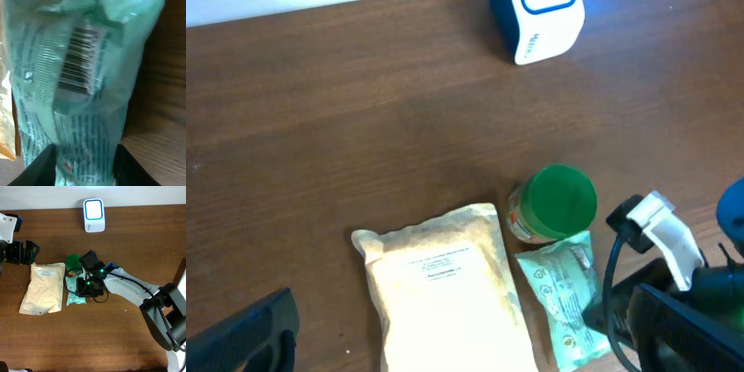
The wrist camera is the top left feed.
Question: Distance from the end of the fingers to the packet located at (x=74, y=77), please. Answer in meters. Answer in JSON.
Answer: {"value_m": 0.05}

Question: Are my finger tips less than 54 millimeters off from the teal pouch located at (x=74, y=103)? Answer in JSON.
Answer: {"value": true}

